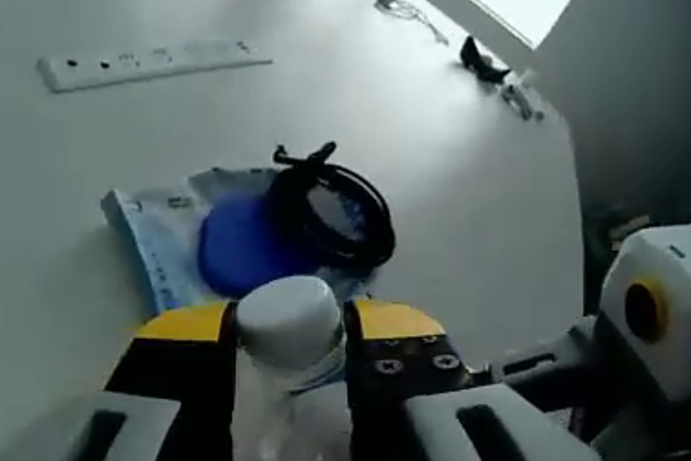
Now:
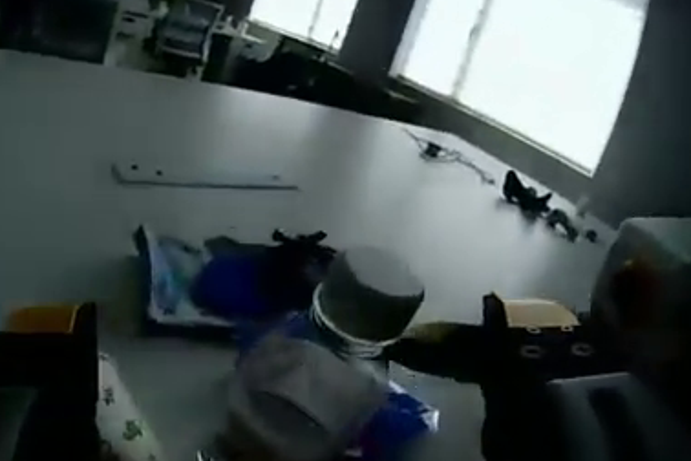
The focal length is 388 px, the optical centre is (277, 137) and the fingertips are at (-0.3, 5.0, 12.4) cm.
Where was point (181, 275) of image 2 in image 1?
[176, 244]
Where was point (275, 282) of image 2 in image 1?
[283, 225]
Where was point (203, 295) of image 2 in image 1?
[208, 266]
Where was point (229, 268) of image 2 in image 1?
[232, 219]
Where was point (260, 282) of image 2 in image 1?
[268, 229]
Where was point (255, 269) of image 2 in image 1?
[261, 214]
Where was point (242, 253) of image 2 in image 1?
[242, 191]
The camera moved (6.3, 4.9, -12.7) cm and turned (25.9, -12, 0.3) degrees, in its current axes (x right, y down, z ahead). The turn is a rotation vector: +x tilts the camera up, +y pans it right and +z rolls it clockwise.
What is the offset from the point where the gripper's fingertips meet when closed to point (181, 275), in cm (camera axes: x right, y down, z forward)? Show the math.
In image 1: (176, 244)
Lens distortion: small
With the camera's turn undone = (176, 244) rotated by (-25.9, 12, -0.3) degrees = (246, 469)
Parallax in y = 469 - 275 = 194 px
Pixels from centre = 469 - 137 = 332 px
Depth = (focal length * move down - pixels from centre * move ahead) / parallax = (388 * 4.9 - 332 * (-12.7)) / 194 = (1901.2 - (-4216.4)) / 194 = 6117.6 / 194 = 31.5 cm
Right of the camera ~ -8.4 cm
Down from the camera ~ 12.0 cm
From the fingertips = (right, down, depth) - fingertips = (-8.4, 12.0, 31.5) - (-0.3, 5.0, 12.4) = (-8.1, 7.0, 19.1) cm
Is that point where the fingertips would close? no
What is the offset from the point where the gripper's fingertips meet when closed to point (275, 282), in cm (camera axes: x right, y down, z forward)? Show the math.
In image 1: (283, 225)
Lens distortion: small
With the camera's turn undone = (283, 225) rotated by (-25.9, 12, -0.3) degrees = (381, 455)
Parallax in y = 455 - 282 = 173 px
Pixels from centre = 455 - 137 = 318 px
Depth = (focal length * move down - pixels from centre * move ahead) / parallax = (388 * 4.9 - 318 * (-12.7)) / 173 = (1901.2 - (-4038.6)) / 173 = 5939.8 / 173 = 34.3 cm
Right of the camera ~ -0.3 cm
Down from the camera ~ 13.5 cm
From the fingertips = (right, down, depth) - fingertips = (-0.3, 13.5, 34.3) - (-0.3, 5.0, 12.4) = (0.0, 8.5, 21.9) cm
Is that point where the fingertips would close? no
